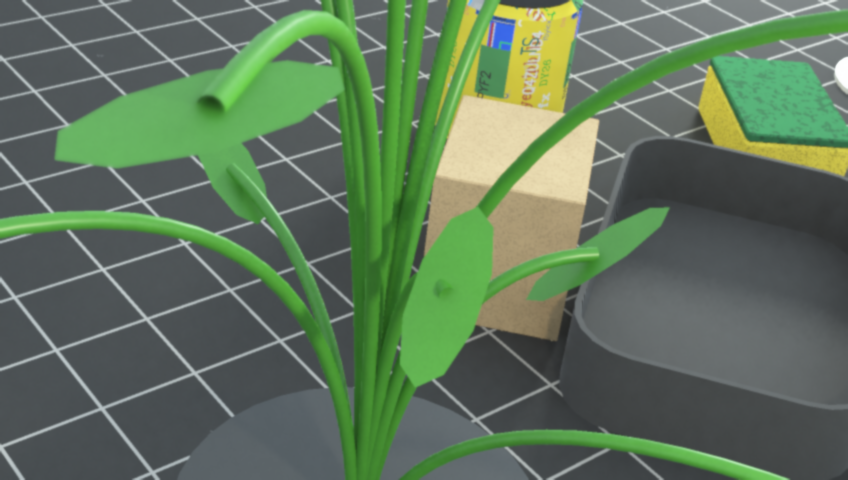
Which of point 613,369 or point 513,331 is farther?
point 513,331

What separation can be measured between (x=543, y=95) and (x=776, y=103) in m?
0.153

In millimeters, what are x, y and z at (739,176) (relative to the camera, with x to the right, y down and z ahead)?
(183, -37, 757)

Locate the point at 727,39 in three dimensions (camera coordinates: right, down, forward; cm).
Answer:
(5.8, -3.8, 24.9)

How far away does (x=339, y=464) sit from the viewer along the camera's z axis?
0.424 meters

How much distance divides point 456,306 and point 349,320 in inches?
13.91

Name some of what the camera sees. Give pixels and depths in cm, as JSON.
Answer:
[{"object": "sponge", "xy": [774, 112], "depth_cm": 80.3}, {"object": "box", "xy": [525, 210], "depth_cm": 62.0}]

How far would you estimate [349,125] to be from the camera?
33.8cm

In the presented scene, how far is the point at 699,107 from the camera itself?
0.879 m

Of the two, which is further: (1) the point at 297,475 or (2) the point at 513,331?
(2) the point at 513,331

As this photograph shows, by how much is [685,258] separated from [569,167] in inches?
4.97

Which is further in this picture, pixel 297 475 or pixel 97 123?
pixel 297 475

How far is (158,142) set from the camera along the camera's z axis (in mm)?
157

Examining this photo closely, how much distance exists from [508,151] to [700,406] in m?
0.156

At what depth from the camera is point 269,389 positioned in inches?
23.91

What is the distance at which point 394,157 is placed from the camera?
321 millimetres

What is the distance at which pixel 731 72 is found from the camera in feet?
2.767

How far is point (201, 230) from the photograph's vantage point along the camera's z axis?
0.306m
